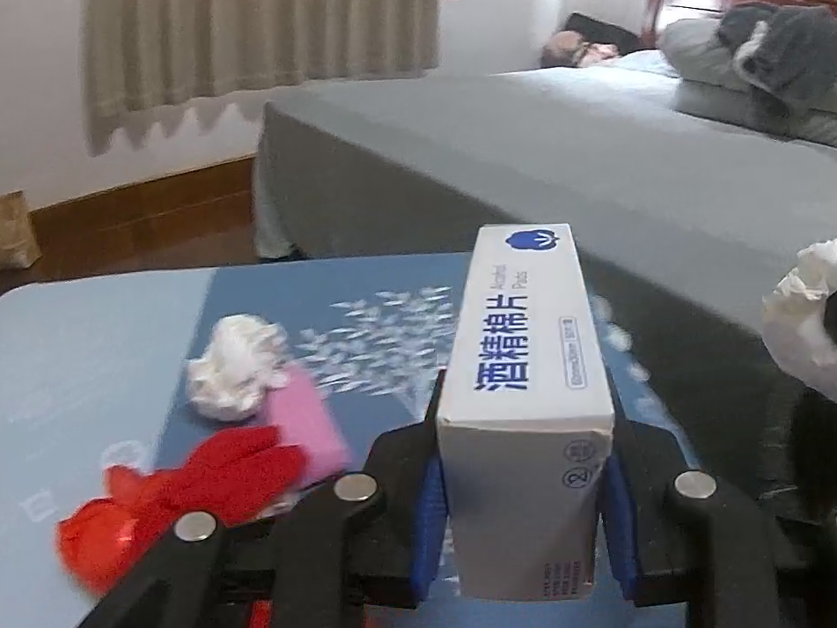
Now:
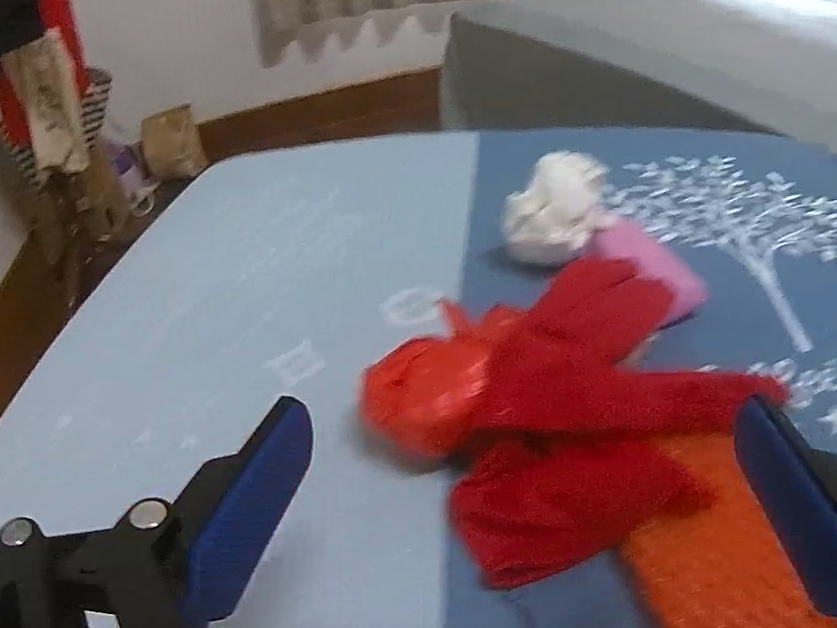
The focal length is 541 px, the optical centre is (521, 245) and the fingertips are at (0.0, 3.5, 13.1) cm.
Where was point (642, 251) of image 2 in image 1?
[295, 414]
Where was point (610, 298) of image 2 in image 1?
[234, 471]
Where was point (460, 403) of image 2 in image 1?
[110, 560]
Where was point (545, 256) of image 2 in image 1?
[222, 415]
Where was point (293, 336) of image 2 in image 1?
[41, 479]
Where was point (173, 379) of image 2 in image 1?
out of view
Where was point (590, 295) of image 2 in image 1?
[217, 469]
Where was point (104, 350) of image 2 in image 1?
out of view
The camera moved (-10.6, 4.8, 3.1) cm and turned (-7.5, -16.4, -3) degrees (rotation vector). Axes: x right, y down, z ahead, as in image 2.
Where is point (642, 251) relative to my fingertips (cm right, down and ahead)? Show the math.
Match in image 1: (295, 414)
Lens distortion: too large to triangulate
Depth: about 27.8 cm
Right of the camera = (x - centre x) * depth / focal length = (642 - 521) * 27.8 / 541 = 6.2 cm
Down from the camera = (y - centre y) * depth / focal length = (251 - 245) * 27.8 / 541 = 0.3 cm
From the fingertips = (right, down, depth) - fingertips = (6.2, 0.3, 27.8) - (0.0, 3.5, 13.1) = (6.2, -3.2, 14.7) cm
Between the fingers? no
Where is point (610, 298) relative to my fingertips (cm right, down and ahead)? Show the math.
Match in image 1: (234, 471)
Lens distortion: too large to triangulate
Depth: about 20.9 cm
Right of the camera = (x - centre x) * depth / focal length = (610 - 521) * 20.9 / 541 = 3.4 cm
Down from the camera = (y - centre y) * depth / focal length = (298 - 245) * 20.9 / 541 = 2.0 cm
From the fingertips = (right, down, depth) - fingertips = (3.4, 2.0, 20.9) - (0.0, 3.5, 13.1) = (3.4, -1.5, 7.8) cm
Between the fingers? no
